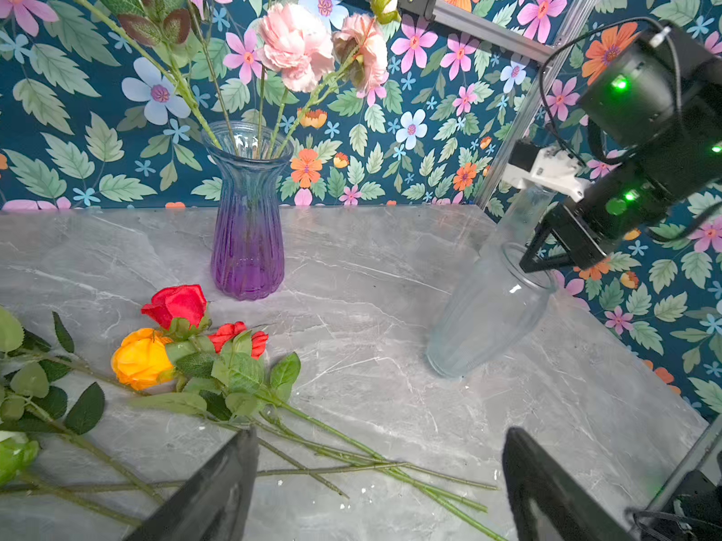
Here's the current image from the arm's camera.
Q1. If the gripper moved left, as seen from its wrist camera, would that carry it toward the orange rose near <141, 361>?
A1. Yes.

Q2. Turned upside down, would this picture show the red rose near <180, 301> on the gripper's right?
A2. Yes.

